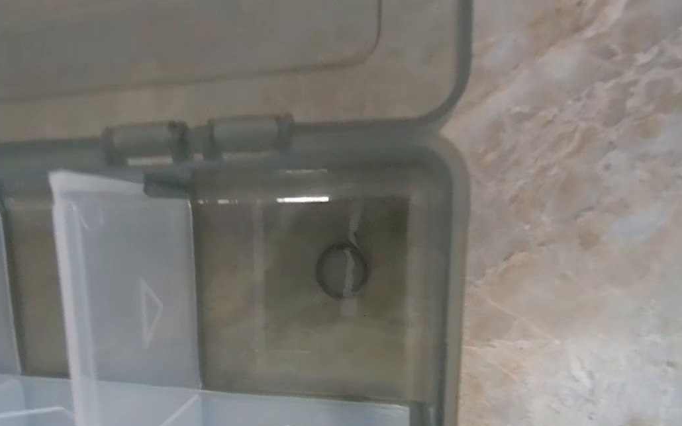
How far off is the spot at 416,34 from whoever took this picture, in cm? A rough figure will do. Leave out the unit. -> 13
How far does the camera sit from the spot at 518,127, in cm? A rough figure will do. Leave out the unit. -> 13
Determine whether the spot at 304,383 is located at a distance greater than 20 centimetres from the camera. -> No
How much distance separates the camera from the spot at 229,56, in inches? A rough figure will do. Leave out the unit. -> 5
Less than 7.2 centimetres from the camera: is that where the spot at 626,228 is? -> No
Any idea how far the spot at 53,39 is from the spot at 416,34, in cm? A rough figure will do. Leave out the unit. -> 11
